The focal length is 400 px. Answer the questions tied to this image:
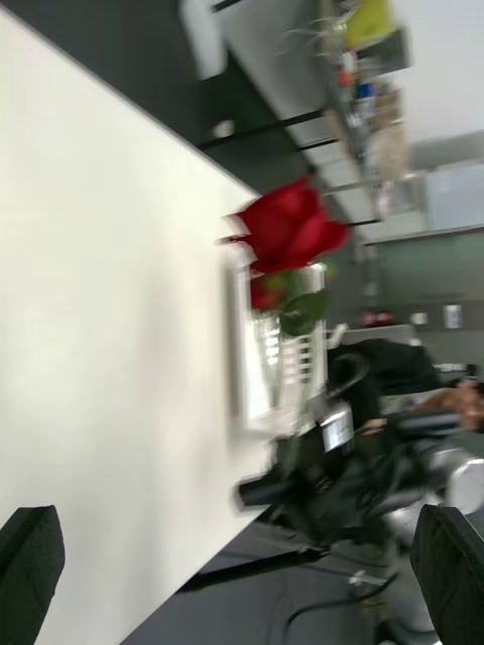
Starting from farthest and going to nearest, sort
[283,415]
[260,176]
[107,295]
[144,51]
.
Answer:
[260,176] → [144,51] → [283,415] → [107,295]

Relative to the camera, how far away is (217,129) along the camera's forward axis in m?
2.276

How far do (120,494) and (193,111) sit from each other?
2039 mm

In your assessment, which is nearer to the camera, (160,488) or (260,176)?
(160,488)

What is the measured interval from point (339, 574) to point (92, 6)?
4876mm

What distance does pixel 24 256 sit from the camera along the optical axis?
16.15 inches

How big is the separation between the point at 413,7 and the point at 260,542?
3220 mm

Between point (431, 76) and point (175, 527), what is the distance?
3.106m

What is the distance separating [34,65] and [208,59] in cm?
202.5

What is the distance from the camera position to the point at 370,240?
5.396 m

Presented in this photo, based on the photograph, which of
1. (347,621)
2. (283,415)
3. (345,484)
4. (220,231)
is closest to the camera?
(345,484)

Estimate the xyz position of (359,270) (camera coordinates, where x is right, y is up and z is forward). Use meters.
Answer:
(1.636, 0.716, 5.408)

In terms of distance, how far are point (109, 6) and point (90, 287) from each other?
5.397ft

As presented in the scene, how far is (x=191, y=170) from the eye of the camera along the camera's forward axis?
0.696 m

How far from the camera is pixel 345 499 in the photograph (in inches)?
14.75

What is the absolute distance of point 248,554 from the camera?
227.1 cm

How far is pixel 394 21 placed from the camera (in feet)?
7.341

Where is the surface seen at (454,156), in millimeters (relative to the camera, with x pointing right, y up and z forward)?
(1945, 1511, 3553)

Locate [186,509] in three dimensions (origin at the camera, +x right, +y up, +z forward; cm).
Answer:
(-8.7, -30.3, 63.9)

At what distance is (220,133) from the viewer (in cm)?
230.0

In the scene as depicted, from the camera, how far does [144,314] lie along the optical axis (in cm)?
57.2

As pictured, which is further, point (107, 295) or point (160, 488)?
point (160, 488)

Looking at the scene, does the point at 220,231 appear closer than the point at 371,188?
Yes
